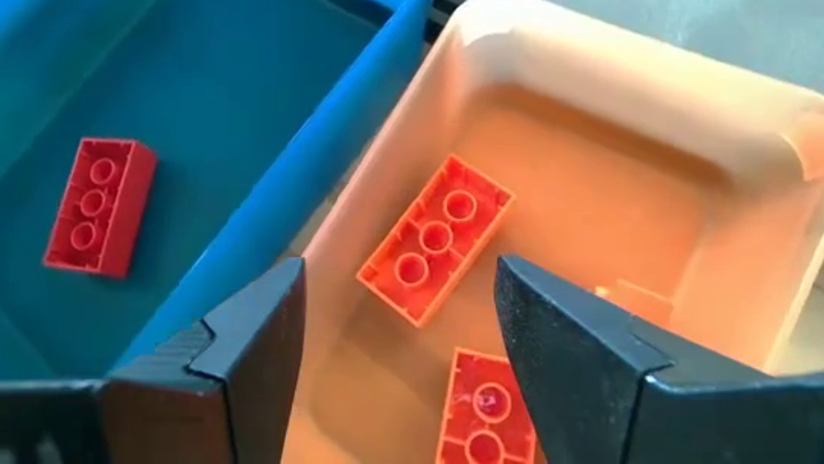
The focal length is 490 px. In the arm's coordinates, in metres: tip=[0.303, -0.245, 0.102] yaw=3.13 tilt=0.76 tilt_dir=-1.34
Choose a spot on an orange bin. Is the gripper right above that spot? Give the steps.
Orange bin: pixel (654, 114)
Going straight down, the gripper lands at: (441, 328)
Offset right in the image ~ 0.091 m
Offset up in the image ~ 0.078 m
Image right, in the arm's axes = (cos(yaw), sin(yaw)) = (cos(3.13), sin(3.13)) = (-1.000, 0.012)
Image up, in the arm's axes = (-sin(yaw), cos(yaw)) = (-0.012, -1.000)
Move = offset right * image right + offset up * image up = 0.091 * (-1.000, 0.012) + 0.078 * (-0.012, -1.000) = (-0.092, -0.077) m
Goal = tip + move = (0.303, -0.245) + (-0.092, -0.077) = (0.211, -0.322) m
Length of the move = sqrt((-0.092)**2 + (-0.077)**2) = 0.120 m
Lined up (within 0.02 m)? 0.120 >= 0.02, so no
